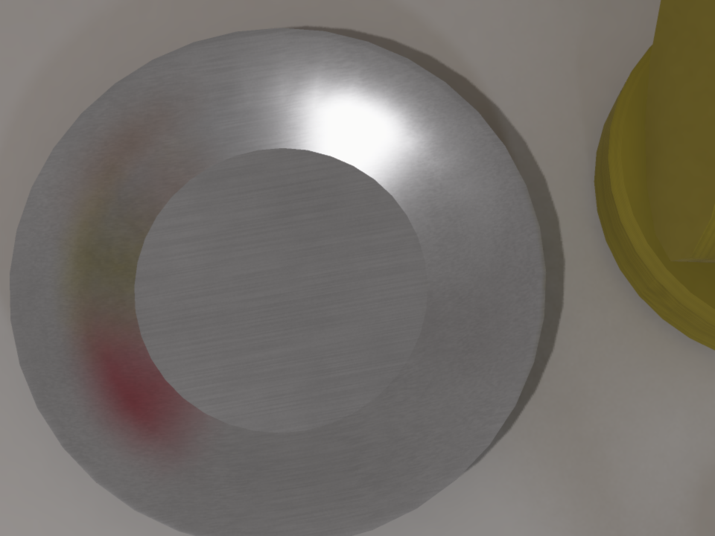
the plate at 277,286 camera depth ... 0.470 m
measured depth of the spot at pixel 156,398 ... 0.455 m
straight-line distance the spot at pixel 421,490 to the plate at 277,286 ... 0.098 m
the spot at pixel 35,82 z distance from camera ... 0.496 m
line length the spot at pixel 313,293 to the spot at pixel 243,214 ... 0.043 m
